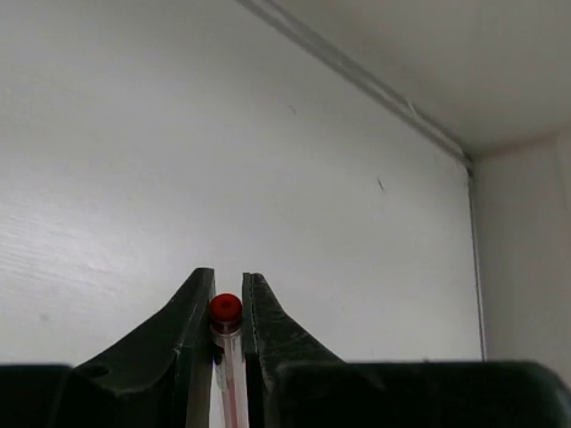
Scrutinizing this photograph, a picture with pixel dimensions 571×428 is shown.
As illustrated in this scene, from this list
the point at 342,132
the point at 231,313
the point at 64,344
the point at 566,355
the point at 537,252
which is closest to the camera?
the point at 231,313

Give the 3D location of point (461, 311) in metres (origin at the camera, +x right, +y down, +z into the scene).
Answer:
(0.253, 0.141, 0.706)

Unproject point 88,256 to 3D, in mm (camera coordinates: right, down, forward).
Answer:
(-134, 29, 316)

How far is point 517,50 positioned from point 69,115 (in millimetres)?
533

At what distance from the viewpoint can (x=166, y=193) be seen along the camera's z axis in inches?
14.73

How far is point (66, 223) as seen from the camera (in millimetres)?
309

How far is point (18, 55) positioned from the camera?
0.309m

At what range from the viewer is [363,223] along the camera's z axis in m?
0.568

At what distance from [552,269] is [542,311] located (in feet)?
0.217

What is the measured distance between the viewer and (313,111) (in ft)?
1.777

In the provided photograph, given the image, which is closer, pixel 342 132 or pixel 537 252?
pixel 342 132

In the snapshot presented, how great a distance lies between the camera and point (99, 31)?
359 millimetres

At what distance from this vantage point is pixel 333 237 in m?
0.519

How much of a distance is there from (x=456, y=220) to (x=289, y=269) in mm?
401

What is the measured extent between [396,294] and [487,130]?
0.367 metres

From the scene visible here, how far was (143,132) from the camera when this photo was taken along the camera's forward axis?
36.9 cm

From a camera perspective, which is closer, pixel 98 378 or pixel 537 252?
pixel 98 378

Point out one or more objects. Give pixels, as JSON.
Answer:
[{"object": "red pen", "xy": [228, 399]}]
